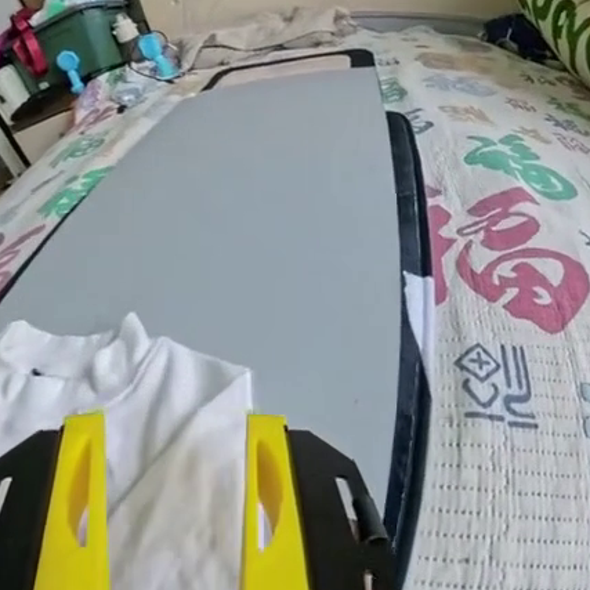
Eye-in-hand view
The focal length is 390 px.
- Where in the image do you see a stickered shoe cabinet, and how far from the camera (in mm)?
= stickered shoe cabinet not visible
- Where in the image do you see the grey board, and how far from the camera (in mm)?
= x=261, y=207, 475 mm
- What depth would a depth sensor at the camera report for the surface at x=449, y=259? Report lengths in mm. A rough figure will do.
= 384
